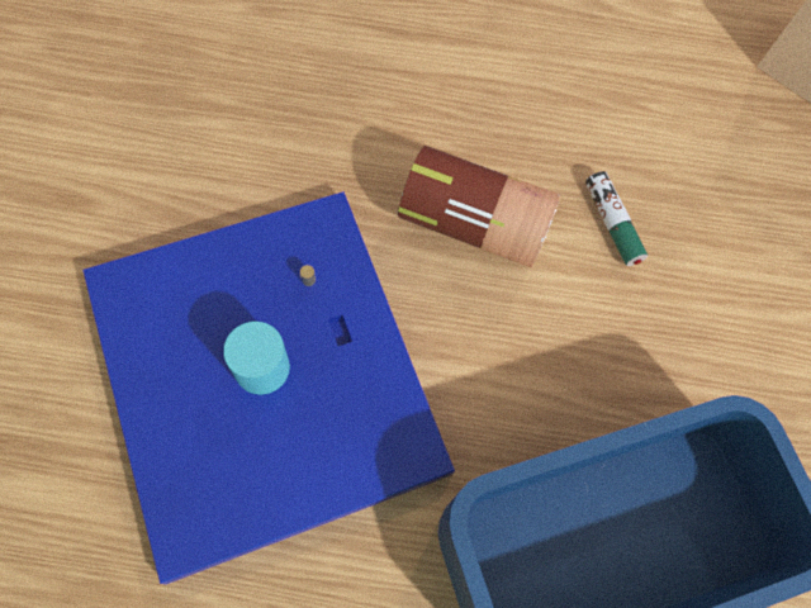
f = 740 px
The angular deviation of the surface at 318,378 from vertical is 90°.
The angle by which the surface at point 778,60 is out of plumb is 0°.
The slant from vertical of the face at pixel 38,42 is 90°.
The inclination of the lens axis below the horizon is 68°.
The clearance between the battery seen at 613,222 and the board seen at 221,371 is 10 centimetres.
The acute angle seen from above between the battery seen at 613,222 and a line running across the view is 71°.
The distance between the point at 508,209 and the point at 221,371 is 13 centimetres.
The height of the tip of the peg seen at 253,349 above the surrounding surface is 2 centimetres.
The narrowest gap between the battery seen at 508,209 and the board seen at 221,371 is 2 centimetres.
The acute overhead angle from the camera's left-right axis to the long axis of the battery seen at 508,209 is 22°.
